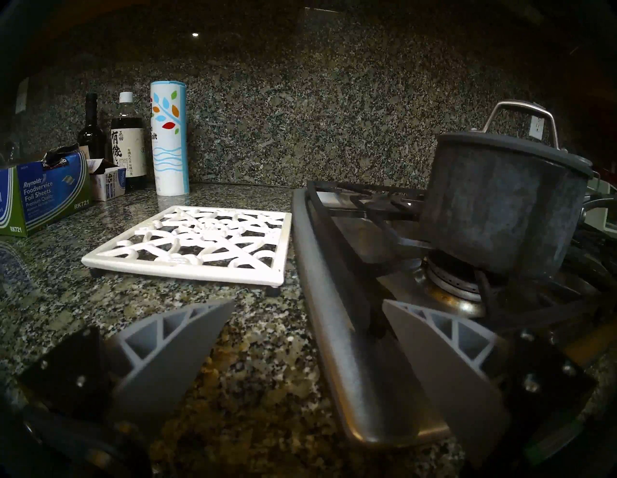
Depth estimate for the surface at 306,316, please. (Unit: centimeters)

Approximately 16.4 centimeters.

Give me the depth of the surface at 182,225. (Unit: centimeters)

I'd say 25.1 centimeters.

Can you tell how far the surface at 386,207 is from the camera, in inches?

The depth is 14.0 inches.

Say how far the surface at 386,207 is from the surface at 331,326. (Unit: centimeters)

They're about 26.2 centimeters apart.

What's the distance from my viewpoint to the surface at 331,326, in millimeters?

I'd estimate 137 millimeters.

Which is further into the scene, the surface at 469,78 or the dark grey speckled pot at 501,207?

That's the surface at 469,78.

